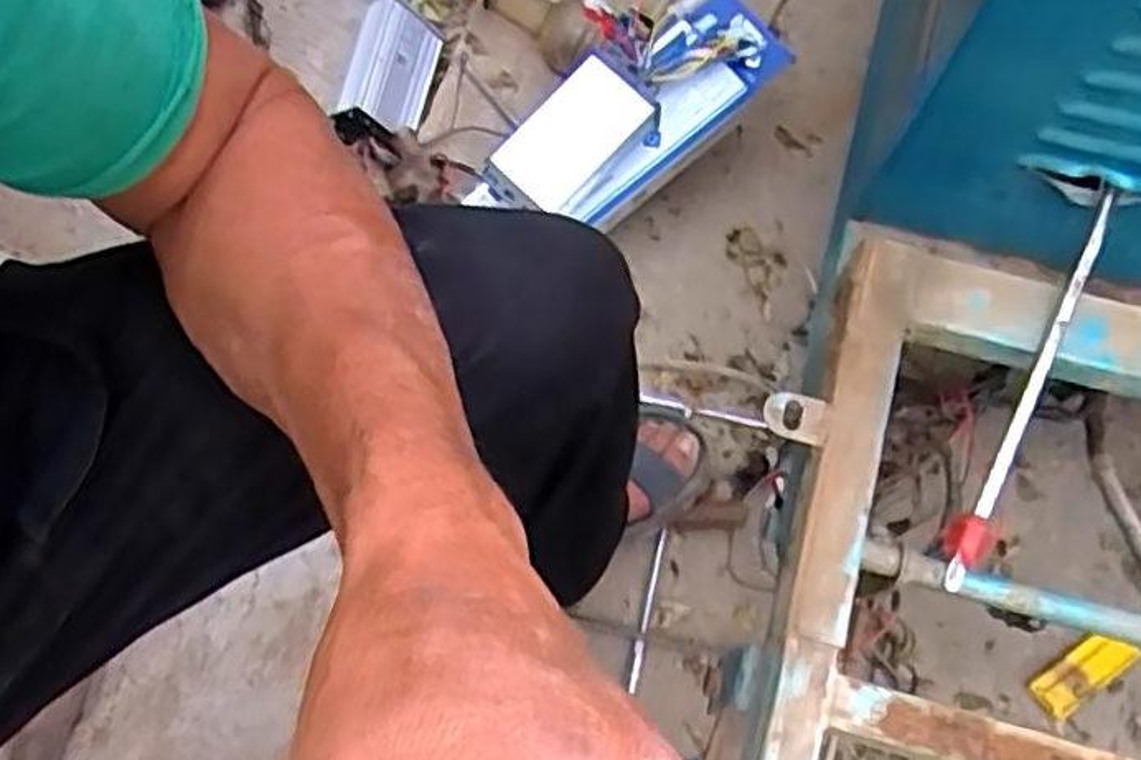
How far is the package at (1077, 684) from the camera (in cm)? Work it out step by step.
Endpoints: (1042, 713), (1132, 644)
Physical size ~ 10.3 cm
Size in the image = sqrt((1132 - 1042)**2 + (713 - 644)**2) = 113 px
Focal length ~ 960 px
Depth = focal length * physical size / size in the image = 960 * 10.3 / 113 = 87.5 cm
